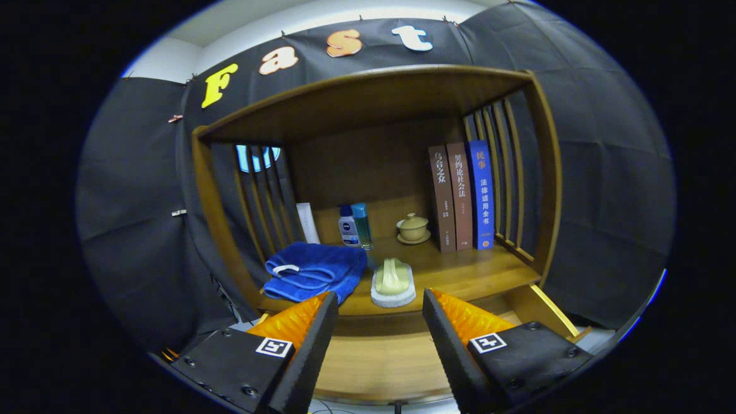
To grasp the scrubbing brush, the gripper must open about 7 centimeters.
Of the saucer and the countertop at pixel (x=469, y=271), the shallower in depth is the countertop.
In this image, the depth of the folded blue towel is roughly 34 centimeters.
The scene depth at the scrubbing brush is 30 centimeters.
